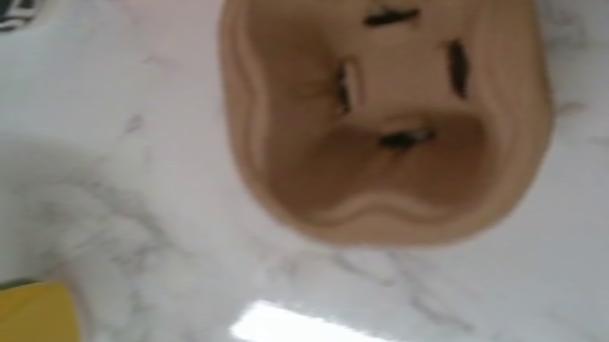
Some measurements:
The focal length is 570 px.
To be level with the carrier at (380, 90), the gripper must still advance 131 mm.
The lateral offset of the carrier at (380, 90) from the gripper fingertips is 9 mm right.
